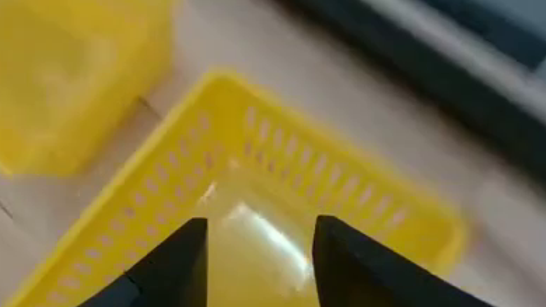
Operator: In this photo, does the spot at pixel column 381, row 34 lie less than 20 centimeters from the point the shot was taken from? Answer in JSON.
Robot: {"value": false}
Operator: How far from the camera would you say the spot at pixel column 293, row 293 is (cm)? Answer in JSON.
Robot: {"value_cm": 20.9}
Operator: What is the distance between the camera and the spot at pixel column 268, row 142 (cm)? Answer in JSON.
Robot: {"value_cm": 20.7}
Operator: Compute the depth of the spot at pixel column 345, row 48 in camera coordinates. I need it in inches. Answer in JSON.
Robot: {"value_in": 10.1}
